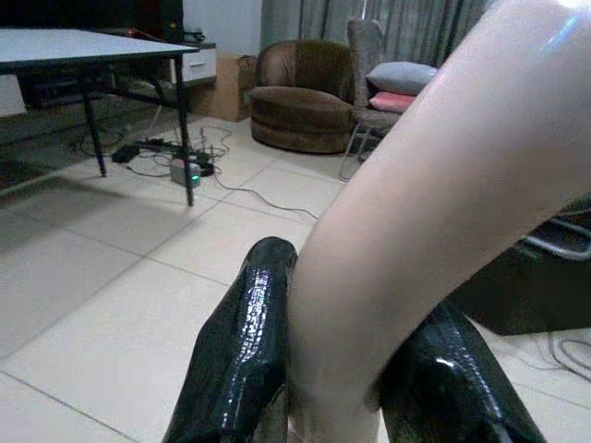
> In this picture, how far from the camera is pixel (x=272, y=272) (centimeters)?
Estimated at 6.9 cm.
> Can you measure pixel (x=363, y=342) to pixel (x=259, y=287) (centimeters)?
My estimate is 2.0 cm.
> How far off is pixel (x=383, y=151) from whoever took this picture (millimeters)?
Somewhere near 60 mm.
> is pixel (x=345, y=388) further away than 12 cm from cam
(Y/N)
N
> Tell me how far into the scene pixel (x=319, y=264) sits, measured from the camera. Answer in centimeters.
Approximately 6.3 cm.
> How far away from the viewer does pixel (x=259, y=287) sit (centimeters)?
About 6.4 cm.
